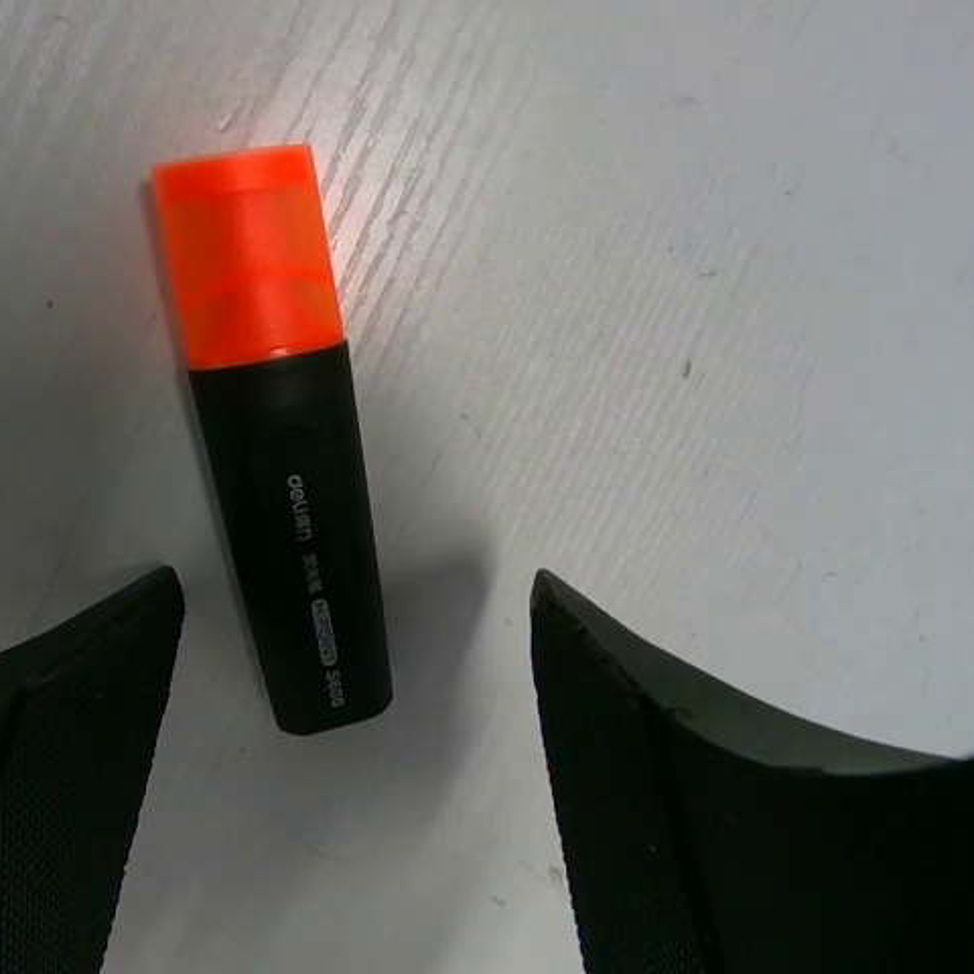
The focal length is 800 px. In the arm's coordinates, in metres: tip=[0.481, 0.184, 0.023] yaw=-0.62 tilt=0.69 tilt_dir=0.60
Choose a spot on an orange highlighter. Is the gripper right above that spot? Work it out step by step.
Orange highlighter: pixel (270, 429)
Going straight down, the gripper lands at: (350, 587)
Gap right in the picture: about -0.015 m
Gap up in the picture: about 0.031 m
Picture right, in the arm's axes = (cos(yaw), sin(yaw)) = (cos(-0.62), sin(-0.62)) = (0.814, -0.581)
Picture up, in the arm's axes = (-sin(yaw), cos(yaw)) = (0.581, 0.814)
Move = gap right * picture right + gap up * picture up = -0.015 * (0.814, -0.581) + 0.031 * (0.581, 0.814) = (0.006, 0.034) m
Goal = tip + move = (0.481, 0.184) + (0.006, 0.034) = (0.487, 0.218) m
Length of the move = sqrt(0.006^2 + 0.034^2) = 0.035 m
Lined up (within 0.02 m)? 0.035 >= 0.02, so no
